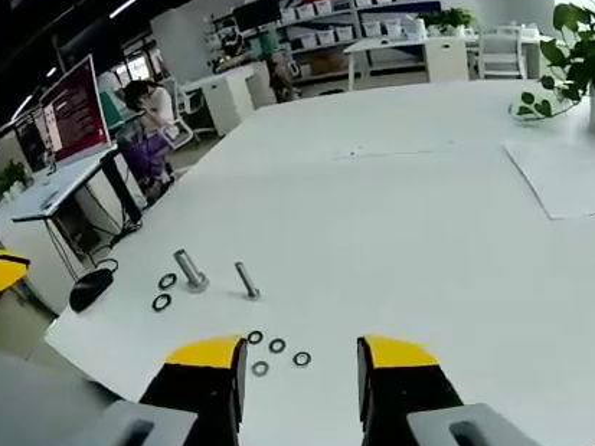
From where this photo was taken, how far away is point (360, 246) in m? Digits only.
0.412
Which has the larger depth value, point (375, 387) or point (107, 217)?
point (107, 217)
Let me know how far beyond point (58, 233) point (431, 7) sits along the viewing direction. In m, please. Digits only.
2.111
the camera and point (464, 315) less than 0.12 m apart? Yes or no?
no
